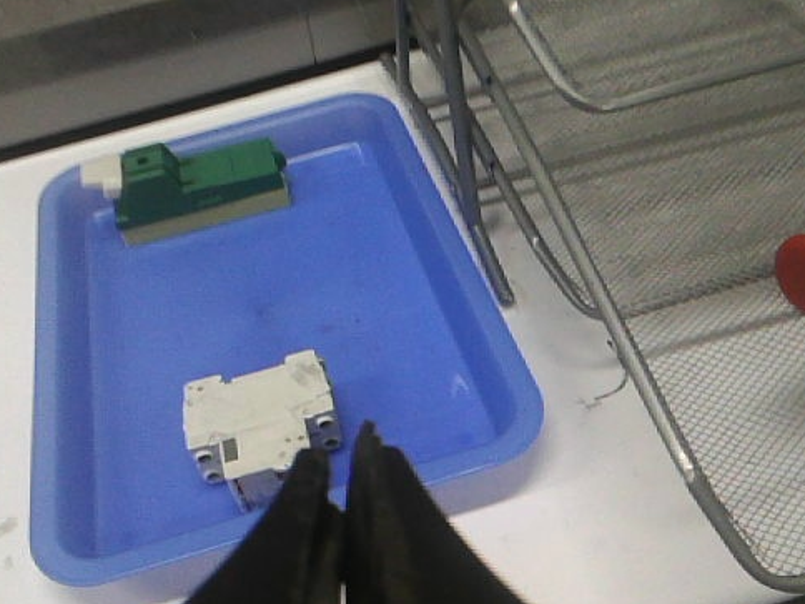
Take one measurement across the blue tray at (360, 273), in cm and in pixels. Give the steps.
Physical size ~ 25.2 cm
Edges: (35, 391), (471, 260)
Apparent size = sqrt((471 - 35)**2 + (391 - 260)**2) = 455 px
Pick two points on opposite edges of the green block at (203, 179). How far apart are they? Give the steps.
Physical size ~ 11.4 cm
Edges: (117, 200), (285, 160)
Apparent size = sqrt((285 - 117)**2 + (200 - 160)**2) = 173 px
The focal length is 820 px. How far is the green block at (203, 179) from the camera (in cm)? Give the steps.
Distance from the camera = focal length * physical size / apparent size = 820 * 11.4 / 173 = 54.0 cm
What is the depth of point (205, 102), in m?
0.663
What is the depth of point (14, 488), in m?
0.445
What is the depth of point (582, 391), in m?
0.435
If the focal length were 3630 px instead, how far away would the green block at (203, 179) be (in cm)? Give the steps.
Distance from the camera = focal length * physical size / apparent size = 3630 * 11.4 / 173 = 239.2 cm
